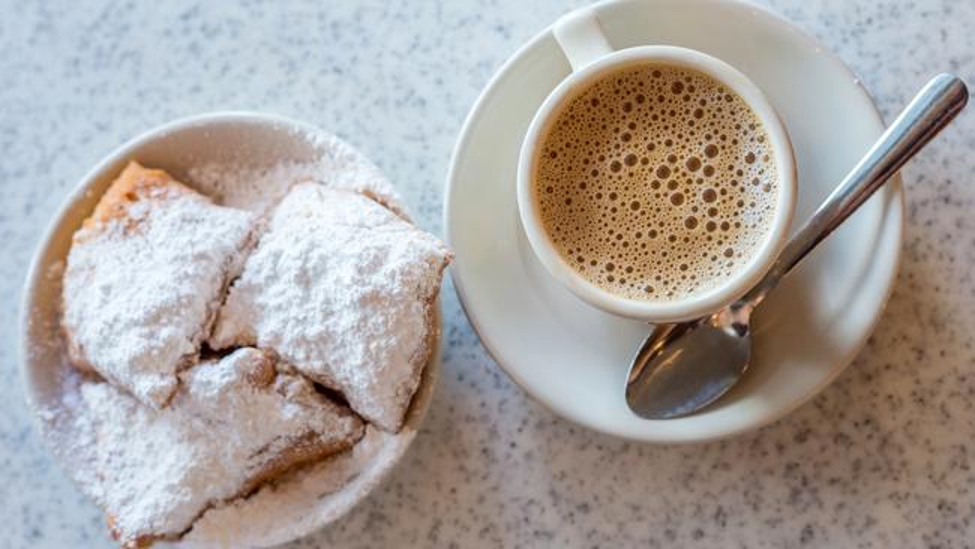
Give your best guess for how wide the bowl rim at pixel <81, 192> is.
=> 0.143m
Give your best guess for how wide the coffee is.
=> 0.076m
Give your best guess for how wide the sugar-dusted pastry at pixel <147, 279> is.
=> 0.068m
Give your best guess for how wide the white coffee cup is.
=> 0.086m
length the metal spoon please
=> 0.152m
